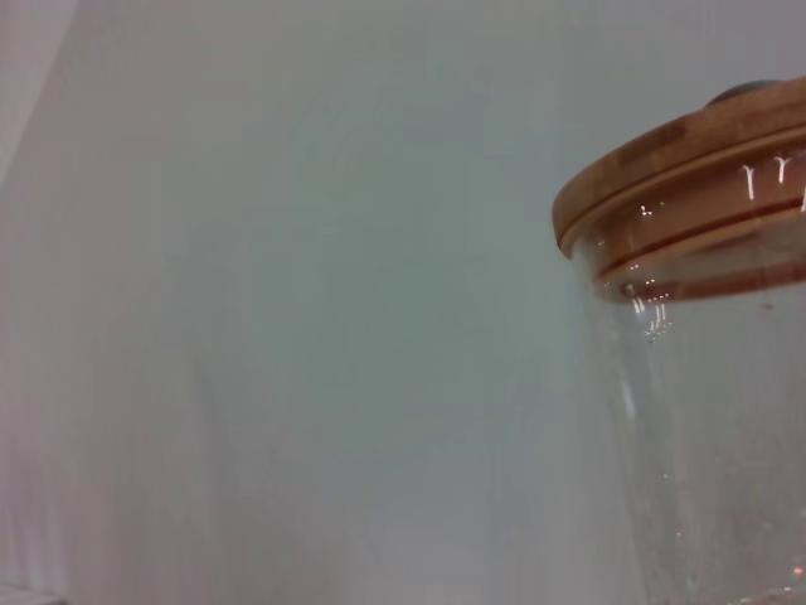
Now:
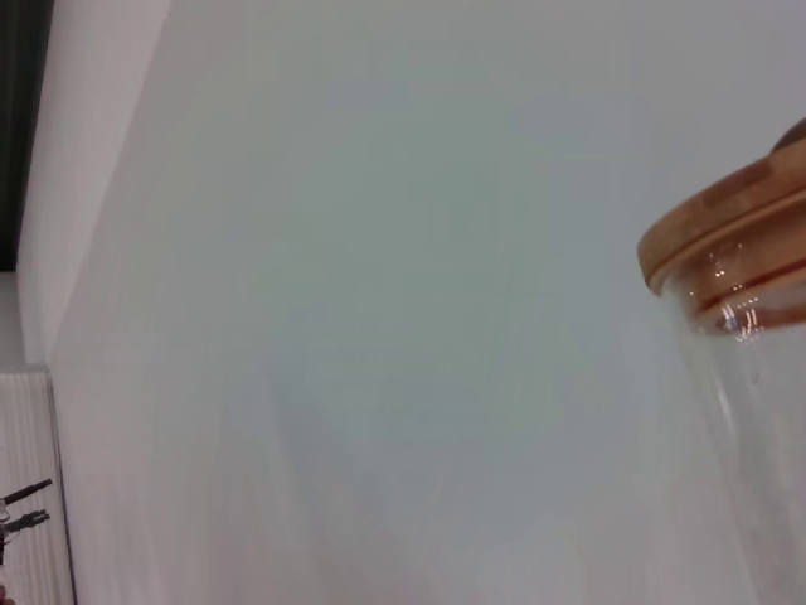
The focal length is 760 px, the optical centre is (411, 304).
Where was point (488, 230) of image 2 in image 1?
[411, 192]
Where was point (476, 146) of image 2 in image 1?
[406, 106]
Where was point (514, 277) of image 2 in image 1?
[433, 242]
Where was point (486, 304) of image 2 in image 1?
[404, 267]
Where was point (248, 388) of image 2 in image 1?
[155, 343]
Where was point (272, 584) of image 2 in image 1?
[167, 543]
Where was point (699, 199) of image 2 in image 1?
[614, 157]
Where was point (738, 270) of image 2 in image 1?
[645, 231]
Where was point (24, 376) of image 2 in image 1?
out of view
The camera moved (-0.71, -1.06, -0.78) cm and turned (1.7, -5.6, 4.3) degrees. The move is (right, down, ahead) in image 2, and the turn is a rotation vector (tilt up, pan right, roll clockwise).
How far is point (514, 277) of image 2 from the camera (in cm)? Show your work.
Same point in image 1: (433, 242)
Lens distortion: small
Corrected for the turn = (433, 242) rotated by (-1.7, 5.6, -4.3) degrees = (504, 260)
Shift in y = 260 − 277 = -17 px
Pixels from centre = 260 − 304 = -44 px
Depth = (focal length × move down − pixels from centre × move ahead) ÷ shift = (760 × (-1.06) − (-44) × (-0.78)) ÷ (-17) = (-805.6 − 34.32) ÷ (-17) = -839.92 ÷ (-17) = 49.4 cm
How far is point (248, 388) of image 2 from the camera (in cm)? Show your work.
Same point in image 1: (155, 343)
Lens distortion: small
Corrected for the turn = (155, 343) rotated by (-1.7, 5.6, -4.3) degrees = (239, 380)
Shift in x = 239 − 248 = -9 px, too small to triangulate
Depth ≈ 91.3 cm
